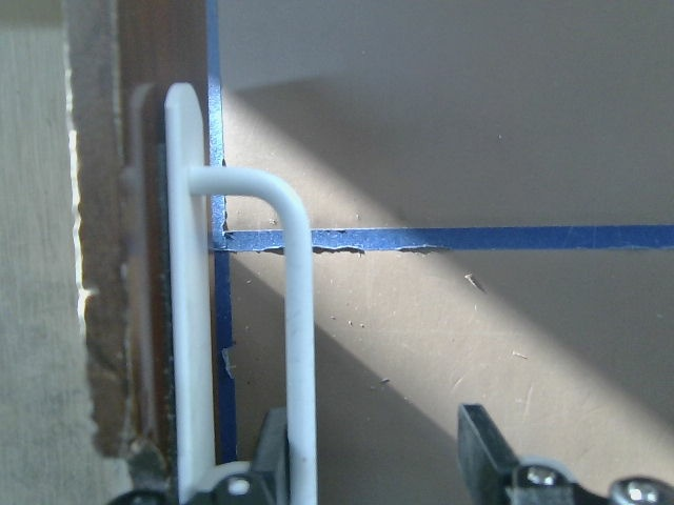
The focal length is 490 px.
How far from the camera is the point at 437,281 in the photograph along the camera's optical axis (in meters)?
0.222

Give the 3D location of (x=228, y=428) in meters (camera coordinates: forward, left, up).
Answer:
(0.250, 0.056, -0.089)

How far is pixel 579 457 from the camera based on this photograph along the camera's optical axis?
0.216 metres

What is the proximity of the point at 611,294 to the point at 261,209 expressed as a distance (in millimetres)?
161

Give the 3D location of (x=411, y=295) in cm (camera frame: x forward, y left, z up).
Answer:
(22.5, -3.4, -1.9)

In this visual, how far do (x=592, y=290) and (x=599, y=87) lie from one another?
0.280 ft

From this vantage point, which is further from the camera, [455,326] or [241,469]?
[455,326]

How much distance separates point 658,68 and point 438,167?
0.315ft

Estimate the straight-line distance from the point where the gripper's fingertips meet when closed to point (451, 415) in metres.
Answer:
0.078

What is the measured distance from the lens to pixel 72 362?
0.222 metres

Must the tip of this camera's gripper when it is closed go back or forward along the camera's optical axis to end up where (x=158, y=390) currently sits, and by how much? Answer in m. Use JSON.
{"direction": "back", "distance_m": 0.028}

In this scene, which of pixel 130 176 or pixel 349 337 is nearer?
pixel 130 176

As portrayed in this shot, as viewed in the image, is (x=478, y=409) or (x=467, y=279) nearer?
(x=478, y=409)

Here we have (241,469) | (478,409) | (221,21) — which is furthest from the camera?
(221,21)

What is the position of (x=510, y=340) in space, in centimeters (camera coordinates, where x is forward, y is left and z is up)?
(21.8, -7.7, -3.8)

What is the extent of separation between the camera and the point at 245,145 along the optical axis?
0.236 m

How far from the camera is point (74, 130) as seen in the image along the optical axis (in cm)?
11.6

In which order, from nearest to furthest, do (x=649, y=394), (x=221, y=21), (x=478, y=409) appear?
1. (x=478, y=409)
2. (x=649, y=394)
3. (x=221, y=21)

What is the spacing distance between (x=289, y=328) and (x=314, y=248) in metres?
0.103

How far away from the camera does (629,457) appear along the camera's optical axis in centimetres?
21.1

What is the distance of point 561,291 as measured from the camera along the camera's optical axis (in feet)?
0.696

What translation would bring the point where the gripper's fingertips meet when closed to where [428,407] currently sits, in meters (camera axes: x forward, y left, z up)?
(0.067, -0.030, -0.014)

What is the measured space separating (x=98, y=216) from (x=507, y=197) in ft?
0.536

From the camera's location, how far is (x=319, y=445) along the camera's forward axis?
0.241 metres

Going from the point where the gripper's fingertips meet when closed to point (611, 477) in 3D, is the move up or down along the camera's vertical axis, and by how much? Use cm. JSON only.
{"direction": "down", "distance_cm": 4.0}

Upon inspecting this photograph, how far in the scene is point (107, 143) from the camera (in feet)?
0.382

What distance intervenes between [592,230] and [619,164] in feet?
0.097
